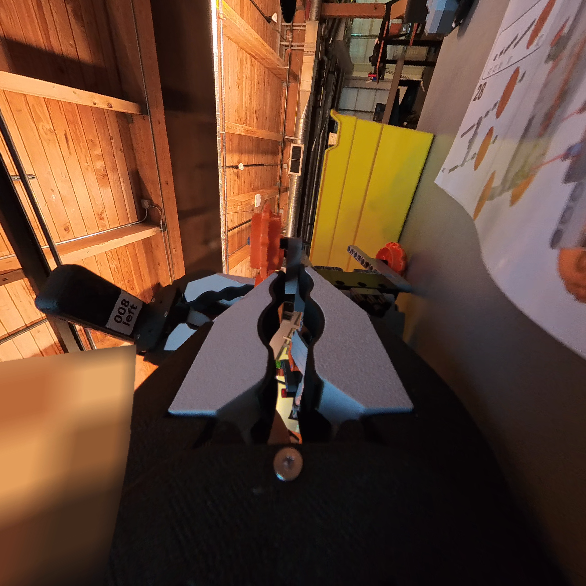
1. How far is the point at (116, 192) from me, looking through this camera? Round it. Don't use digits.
Nine feet.
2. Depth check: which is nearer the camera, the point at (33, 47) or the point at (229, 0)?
The point at (33, 47).
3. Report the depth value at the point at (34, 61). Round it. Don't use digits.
Six feet.
